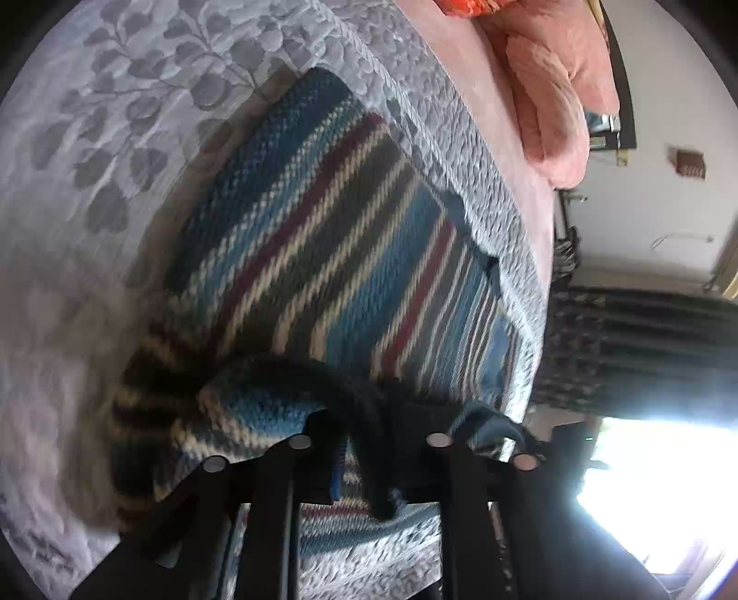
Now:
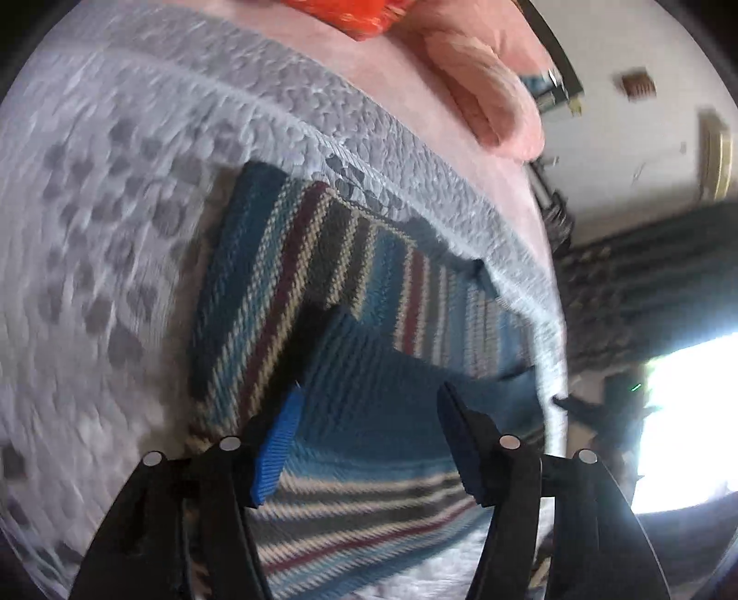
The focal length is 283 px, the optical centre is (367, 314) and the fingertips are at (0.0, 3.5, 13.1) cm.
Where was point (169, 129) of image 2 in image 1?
[243, 13]
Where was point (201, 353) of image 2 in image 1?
[196, 237]
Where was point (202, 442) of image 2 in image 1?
[162, 345]
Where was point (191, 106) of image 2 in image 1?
[272, 2]
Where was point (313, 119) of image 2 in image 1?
[386, 60]
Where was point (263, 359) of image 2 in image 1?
[263, 269]
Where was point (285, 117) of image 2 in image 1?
[361, 47]
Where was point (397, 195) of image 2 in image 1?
[440, 163]
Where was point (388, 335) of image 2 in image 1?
[399, 291]
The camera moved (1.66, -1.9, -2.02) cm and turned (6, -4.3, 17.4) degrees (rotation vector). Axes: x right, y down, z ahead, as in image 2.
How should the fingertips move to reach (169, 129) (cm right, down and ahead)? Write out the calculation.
In image 1: (243, 13)
Lens distortion: too large to triangulate
Estimated depth ≈ 13.2 cm
Right of the camera ≈ -14.2 cm
Down from the camera ≈ -13.3 cm
From the fingertips = (right, down, depth) - fingertips = (-14.2, -13.3, 13.2) - (0.0, 3.5, 13.1) = (-14.2, -16.8, 0.1) cm
If I closed now, would that point be between the fingertips? no
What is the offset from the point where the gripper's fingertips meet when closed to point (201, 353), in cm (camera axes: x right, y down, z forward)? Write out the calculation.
In image 1: (196, 237)
Lens distortion: too large to triangulate
Estimated depth ≈ 13.0 cm
Right of the camera ≈ -8.8 cm
Down from the camera ≈ 2.1 cm
From the fingertips = (right, down, depth) - fingertips = (-8.8, 2.1, 13.0) - (0.0, 3.5, 13.1) = (-8.8, -1.4, -0.1) cm
If I closed now, would that point be between the fingertips? no
